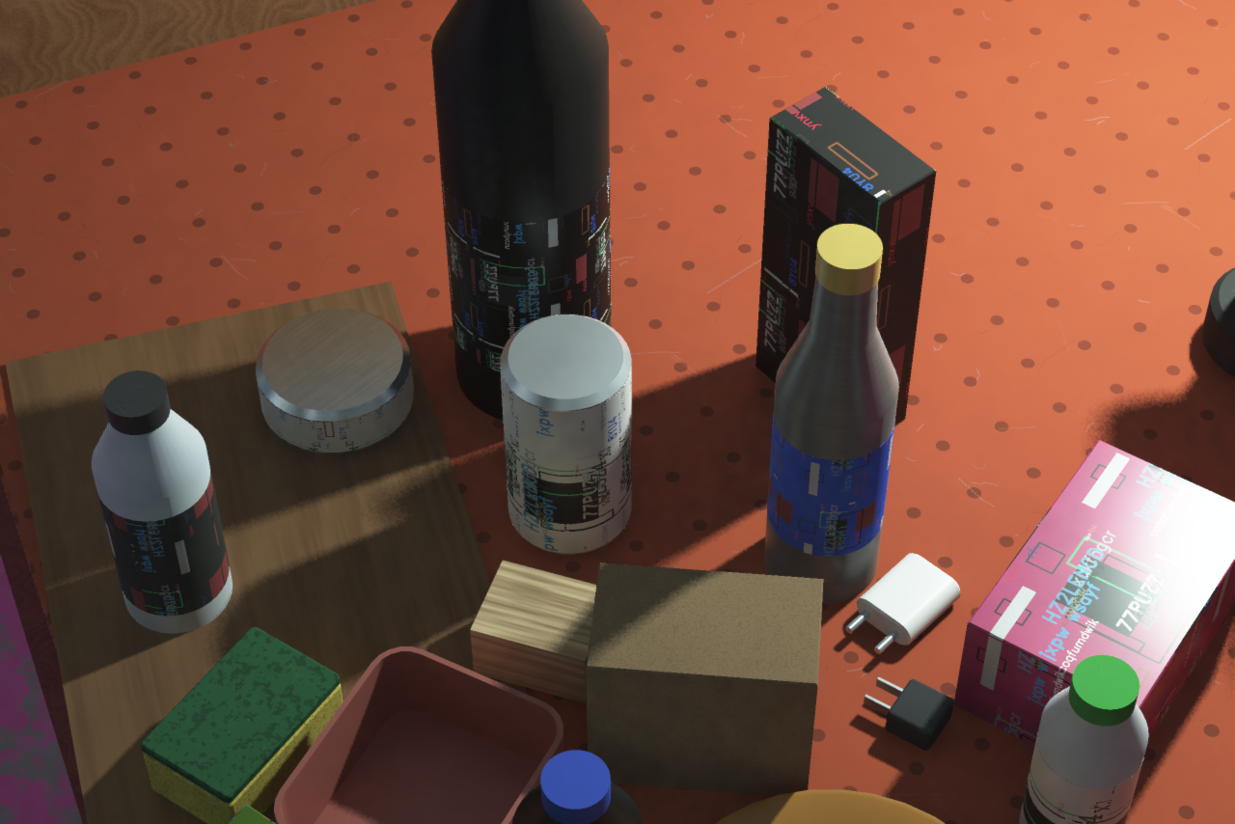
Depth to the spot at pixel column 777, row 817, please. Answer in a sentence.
The depth of the spot at pixel column 777, row 817 is 1.18 m.
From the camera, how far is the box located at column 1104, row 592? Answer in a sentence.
In camera coordinates, the box located at column 1104, row 592 has a depth of 1.20 m.
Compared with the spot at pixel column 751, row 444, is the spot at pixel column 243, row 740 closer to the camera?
yes
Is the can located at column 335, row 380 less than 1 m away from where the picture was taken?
no
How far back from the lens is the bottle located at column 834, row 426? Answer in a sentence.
The photo places the bottle located at column 834, row 426 at a depth of 1.18 m.
